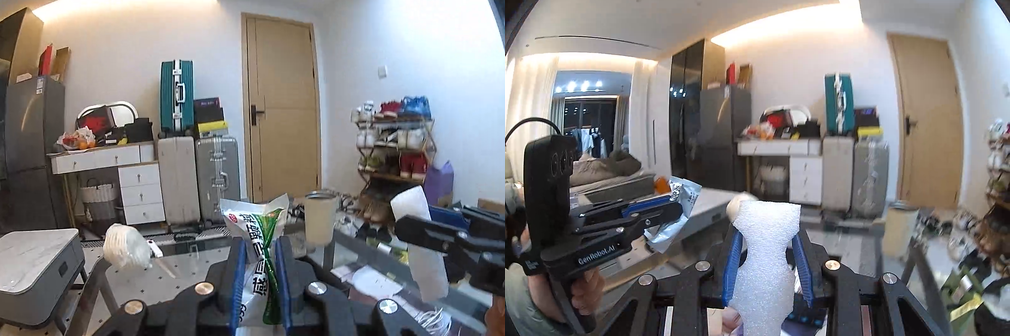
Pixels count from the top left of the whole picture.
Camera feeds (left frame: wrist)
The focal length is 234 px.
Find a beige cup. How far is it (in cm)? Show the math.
Pixel: (320, 215)
Edges: (304, 219), (335, 219)
Apparent size = 335 - 304 = 31 px
True size ~ 7.4 cm
Depth = focal length * true size / apparent size = 234 * 7.4 / 31 = 55.9 cm
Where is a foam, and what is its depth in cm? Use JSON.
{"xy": [424, 261], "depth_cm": 12.9}
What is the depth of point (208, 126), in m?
1.802
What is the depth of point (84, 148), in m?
1.406
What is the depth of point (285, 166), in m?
2.524
